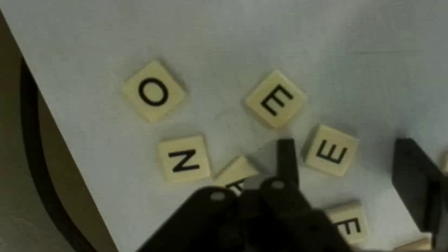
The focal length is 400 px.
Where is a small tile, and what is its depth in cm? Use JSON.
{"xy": [276, 99], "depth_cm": 15.9}
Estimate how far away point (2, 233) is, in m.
0.201
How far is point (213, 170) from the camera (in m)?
0.171
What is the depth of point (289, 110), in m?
0.160
